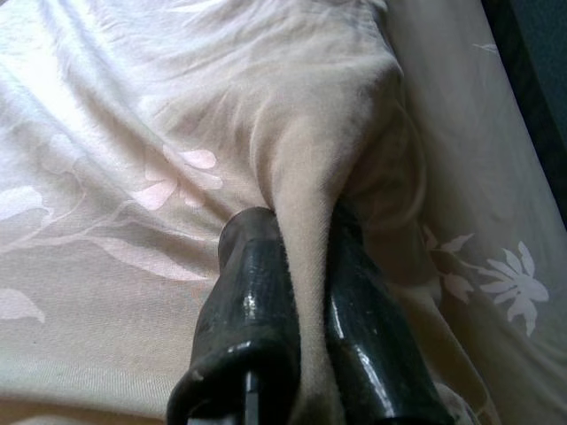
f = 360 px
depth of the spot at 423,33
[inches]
16.1
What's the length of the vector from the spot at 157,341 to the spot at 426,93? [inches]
14.6
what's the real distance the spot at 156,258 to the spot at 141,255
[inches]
0.2
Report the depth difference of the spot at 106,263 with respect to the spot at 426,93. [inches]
-10.4
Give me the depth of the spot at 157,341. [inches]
3.8
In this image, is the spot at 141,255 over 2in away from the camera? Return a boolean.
True
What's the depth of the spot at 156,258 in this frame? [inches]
4.3
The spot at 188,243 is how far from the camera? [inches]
4.2
